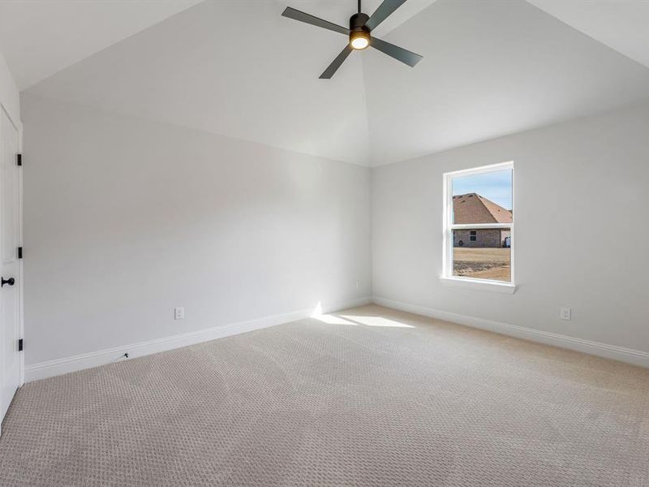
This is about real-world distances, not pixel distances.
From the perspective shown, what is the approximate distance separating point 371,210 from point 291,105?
2245 mm

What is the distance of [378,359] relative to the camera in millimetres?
2922

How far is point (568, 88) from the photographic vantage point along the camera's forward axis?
8.96 feet

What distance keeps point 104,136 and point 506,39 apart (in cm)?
356

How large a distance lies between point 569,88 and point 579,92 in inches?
4.1

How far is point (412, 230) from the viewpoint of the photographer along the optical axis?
179 inches

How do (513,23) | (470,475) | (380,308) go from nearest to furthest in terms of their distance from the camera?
1. (470,475)
2. (513,23)
3. (380,308)

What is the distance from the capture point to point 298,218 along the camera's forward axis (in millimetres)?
4281

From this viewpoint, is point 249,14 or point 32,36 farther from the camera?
point 249,14

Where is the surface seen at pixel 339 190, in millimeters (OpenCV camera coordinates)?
(234, -801, 4737)

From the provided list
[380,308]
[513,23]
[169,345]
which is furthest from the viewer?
[380,308]

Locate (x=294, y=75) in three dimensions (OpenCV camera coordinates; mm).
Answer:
(-294, -1654, 3098)

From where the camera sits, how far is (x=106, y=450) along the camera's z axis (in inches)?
68.1

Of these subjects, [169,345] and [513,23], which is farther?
[169,345]

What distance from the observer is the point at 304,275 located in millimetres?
4345

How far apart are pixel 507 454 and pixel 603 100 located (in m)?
3.04

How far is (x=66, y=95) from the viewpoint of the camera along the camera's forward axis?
2.66 meters

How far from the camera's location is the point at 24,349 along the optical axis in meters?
2.54

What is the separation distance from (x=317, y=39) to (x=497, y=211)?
2757 millimetres

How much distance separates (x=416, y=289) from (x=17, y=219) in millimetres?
4293

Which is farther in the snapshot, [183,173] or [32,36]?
[183,173]

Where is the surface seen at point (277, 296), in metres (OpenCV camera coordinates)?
(-0.60, 0.68, 4.07)

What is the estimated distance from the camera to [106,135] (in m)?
2.90
